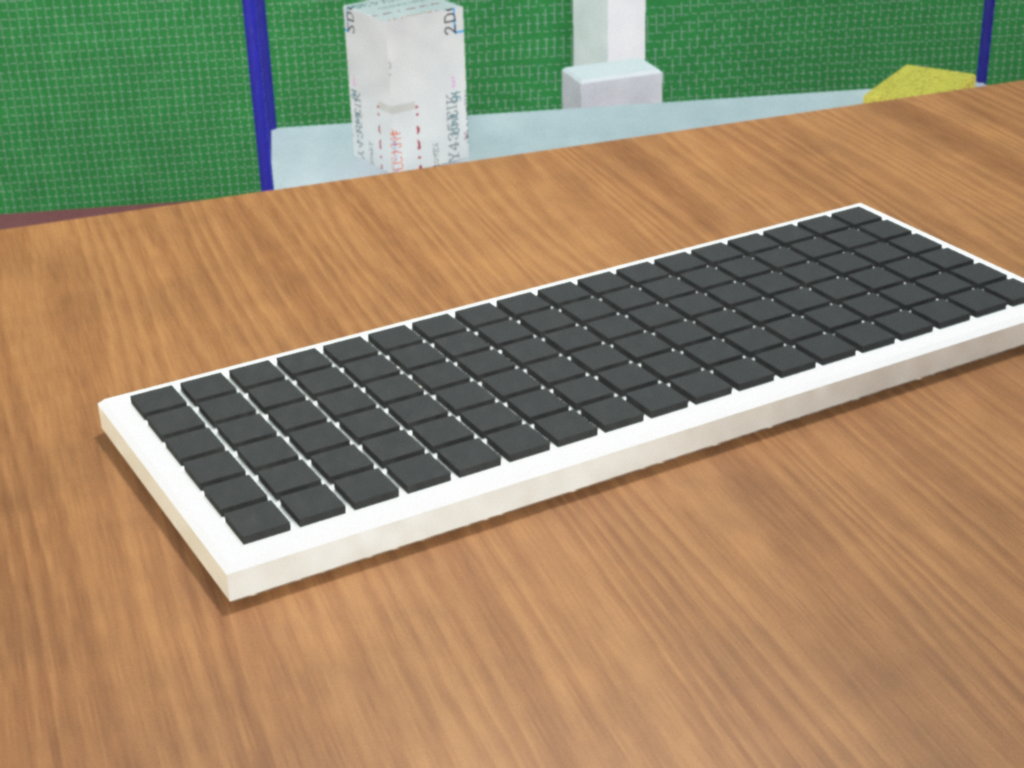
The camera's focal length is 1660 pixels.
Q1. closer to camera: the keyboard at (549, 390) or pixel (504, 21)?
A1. keyboard at (549, 390)

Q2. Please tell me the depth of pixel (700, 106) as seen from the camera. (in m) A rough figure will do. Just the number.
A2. 1.50

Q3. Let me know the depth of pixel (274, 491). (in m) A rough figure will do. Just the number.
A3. 0.54

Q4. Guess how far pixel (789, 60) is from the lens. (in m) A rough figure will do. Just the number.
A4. 2.82

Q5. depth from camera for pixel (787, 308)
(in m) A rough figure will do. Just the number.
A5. 0.65

